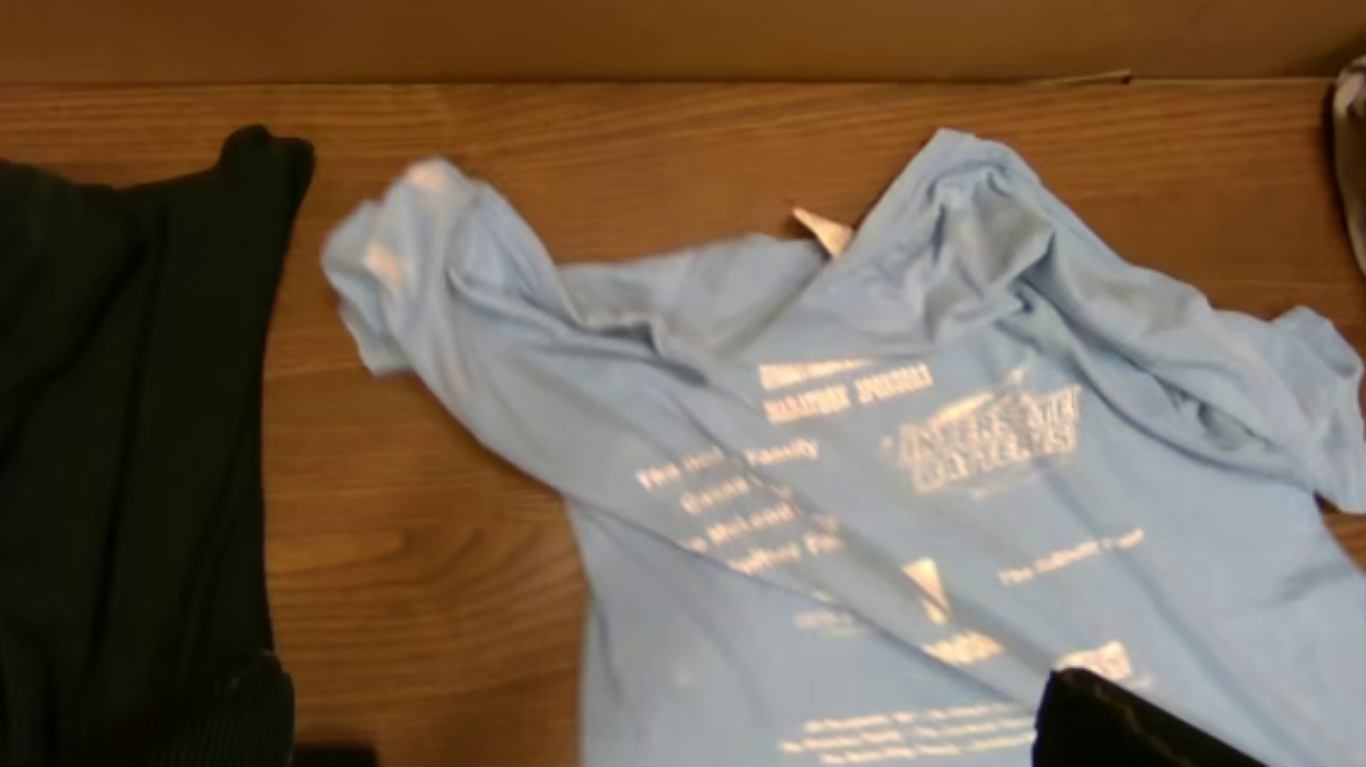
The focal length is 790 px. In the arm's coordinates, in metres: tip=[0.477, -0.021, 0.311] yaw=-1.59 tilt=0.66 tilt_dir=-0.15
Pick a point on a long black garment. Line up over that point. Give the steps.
Long black garment: at (83, 293)
Spot straight below the gripper: (603, 606)
Offset right in the picture ~ -0.264 m
Offset up in the picture ~ 0.152 m
Picture right, in the arm's axes = (cos(yaw), sin(yaw)) = (cos(-1.59), sin(-1.59)) = (-0.019, -1.000)
Picture up, in the arm's axes = (-sin(yaw), cos(yaw)) = (1.000, -0.019)
Move = offset right * picture right + offset up * picture up = -0.264 * (-0.019, -1.000) + 0.152 * (1.000, -0.019) = (0.157, 0.261) m
Goal = tip + move = (0.477, -0.021) + (0.157, 0.261) = (0.634, 0.240) m
Length of the move = sqrt(0.157**2 + 0.261**2) = 0.305 m
Already lined up (within 0.02 m)? 0.305 >= 0.02, so no
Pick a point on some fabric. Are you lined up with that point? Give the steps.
Fabric: at (932, 457)
Spot straight below the gripper: (603, 606)
Offset right in the picture ~ 0.180 m
Offset up in the picture ~ 0.081 m
Picture right, in the arm's axes = (cos(yaw), sin(yaw)) = (cos(-1.59), sin(-1.59)) = (-0.019, -1.000)
Picture up, in the arm's axes = (-sin(yaw), cos(yaw)) = (1.000, -0.019)
Move = offset right * picture right + offset up * picture up = 0.180 * (-0.019, -1.000) + 0.081 * (1.000, -0.019) = (0.078, -0.182) m
Goal = tip + move = (0.477, -0.021) + (0.078, -0.182) = (0.555, -0.203) m
Length of the move = sqrt(0.078**2 + (-0.182)**2) = 0.198 m
Lined up (within 0.02 m)? 0.198 >= 0.02, so no
